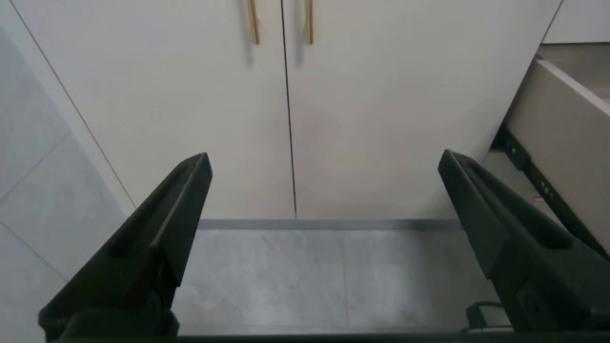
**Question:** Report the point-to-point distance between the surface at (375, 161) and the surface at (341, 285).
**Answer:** 334 millimetres.

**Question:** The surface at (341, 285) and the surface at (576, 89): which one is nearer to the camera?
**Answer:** The surface at (576, 89).

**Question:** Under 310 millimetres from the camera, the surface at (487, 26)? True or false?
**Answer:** False.

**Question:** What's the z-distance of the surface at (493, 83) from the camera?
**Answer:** 532 millimetres.

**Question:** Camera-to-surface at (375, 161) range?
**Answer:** 658 millimetres.

